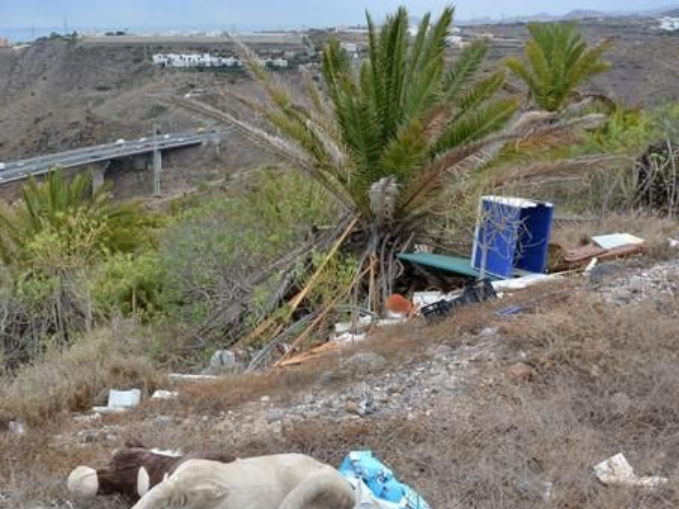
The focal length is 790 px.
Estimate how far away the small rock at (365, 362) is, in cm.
510.2
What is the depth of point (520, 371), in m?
4.70
